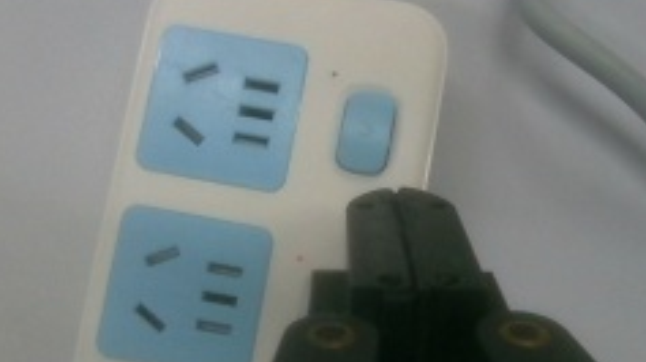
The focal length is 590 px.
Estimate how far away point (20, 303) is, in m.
0.16
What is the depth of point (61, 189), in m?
0.16
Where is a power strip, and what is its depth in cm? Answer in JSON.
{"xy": [216, 232], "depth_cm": 13.2}
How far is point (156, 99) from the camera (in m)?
0.14
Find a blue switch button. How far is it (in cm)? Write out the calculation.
Pixel: (369, 132)
Edge pixels: (359, 171), (373, 91)
Apparent size = √((373 − 359)² + (171 − 91)²) = 81 px
True size ≈ 1.9 cm
Depth = focal length × true size / apparent size = 590 × 1.9 / 81 = 13.8 cm
